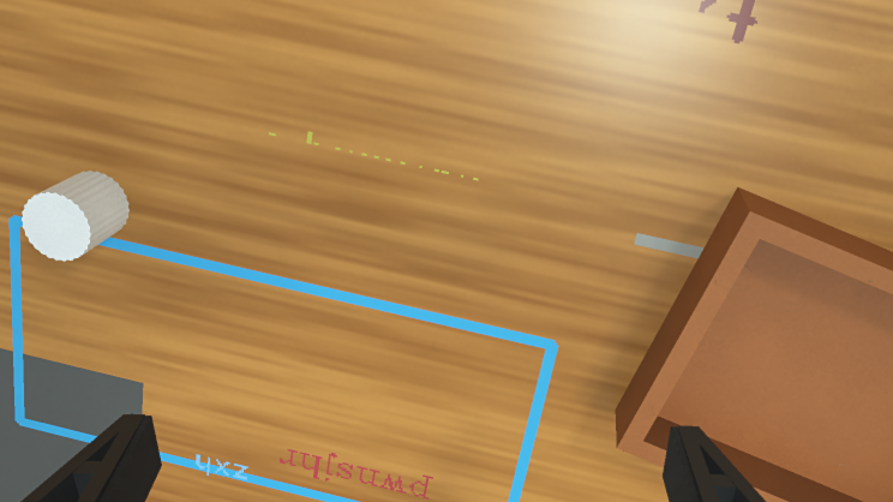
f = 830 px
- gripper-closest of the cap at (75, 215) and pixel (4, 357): cap at (75, 215)
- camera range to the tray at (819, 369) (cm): 21.1
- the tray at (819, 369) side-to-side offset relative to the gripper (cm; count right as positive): +9.9
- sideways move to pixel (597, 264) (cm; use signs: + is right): +4.3
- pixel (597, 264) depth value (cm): 21.2
